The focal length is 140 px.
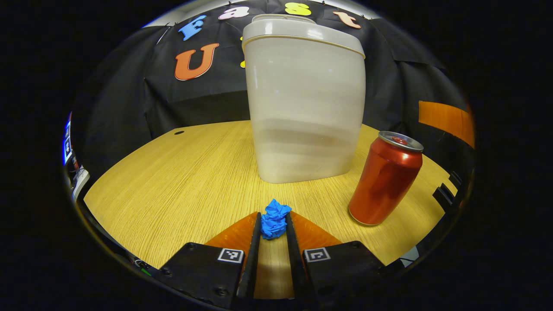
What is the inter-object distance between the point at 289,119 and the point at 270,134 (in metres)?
0.032

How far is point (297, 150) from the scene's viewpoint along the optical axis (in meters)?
0.194

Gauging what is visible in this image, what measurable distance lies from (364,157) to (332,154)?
6.18 inches

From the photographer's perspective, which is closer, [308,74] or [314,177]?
[308,74]

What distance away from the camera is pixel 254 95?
15.1 cm

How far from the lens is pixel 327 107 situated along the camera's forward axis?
0.160 metres

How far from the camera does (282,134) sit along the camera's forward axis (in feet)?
0.584

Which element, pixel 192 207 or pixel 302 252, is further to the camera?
pixel 192 207

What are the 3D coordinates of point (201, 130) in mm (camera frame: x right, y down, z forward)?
(-319, -140, 533)

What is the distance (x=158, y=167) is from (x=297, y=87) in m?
0.357

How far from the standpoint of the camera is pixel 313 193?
0.649 feet

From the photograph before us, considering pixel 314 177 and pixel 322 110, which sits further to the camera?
pixel 314 177

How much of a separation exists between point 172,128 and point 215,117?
312 mm

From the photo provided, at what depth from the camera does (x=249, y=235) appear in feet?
0.313

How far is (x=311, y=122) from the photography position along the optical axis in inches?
6.76

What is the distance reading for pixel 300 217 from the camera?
0.128 m

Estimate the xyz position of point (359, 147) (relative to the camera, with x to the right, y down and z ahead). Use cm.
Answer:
(24.2, -3.5, 34.1)

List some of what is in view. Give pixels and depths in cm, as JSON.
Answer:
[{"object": "red pop can", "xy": [384, 179], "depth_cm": 9.7}, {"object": "crumpled blue paper", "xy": [274, 220], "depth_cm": 13.3}, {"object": "white garbage bin", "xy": [304, 108], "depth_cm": 15.9}, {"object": "wooden table", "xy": [181, 182], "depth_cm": 21.4}]
